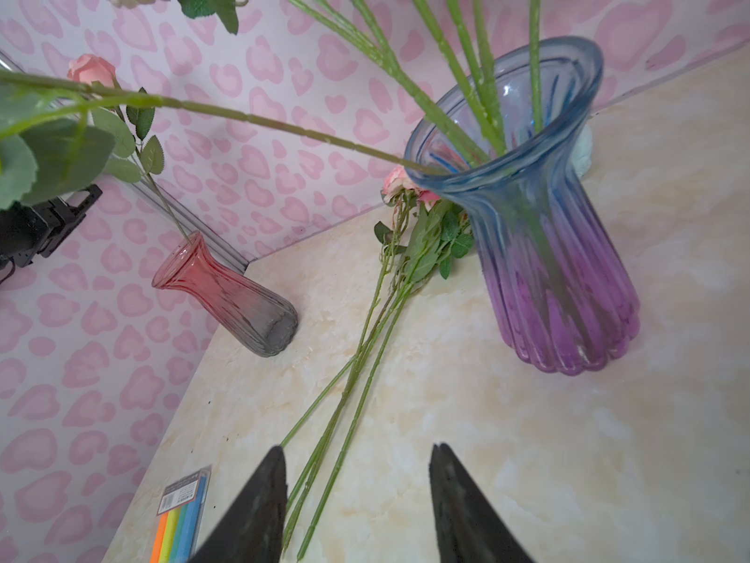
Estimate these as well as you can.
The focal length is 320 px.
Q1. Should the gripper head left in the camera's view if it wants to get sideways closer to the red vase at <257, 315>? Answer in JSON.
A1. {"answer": "yes"}

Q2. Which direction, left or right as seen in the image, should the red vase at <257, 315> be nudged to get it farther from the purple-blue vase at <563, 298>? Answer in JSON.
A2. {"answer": "left"}

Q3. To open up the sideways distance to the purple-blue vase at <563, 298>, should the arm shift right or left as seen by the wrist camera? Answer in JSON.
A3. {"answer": "left"}

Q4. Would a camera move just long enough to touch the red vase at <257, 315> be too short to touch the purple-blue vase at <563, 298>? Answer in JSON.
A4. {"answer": "no"}

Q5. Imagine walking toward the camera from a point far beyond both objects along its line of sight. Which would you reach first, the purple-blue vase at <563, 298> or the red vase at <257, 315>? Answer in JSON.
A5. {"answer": "the red vase"}

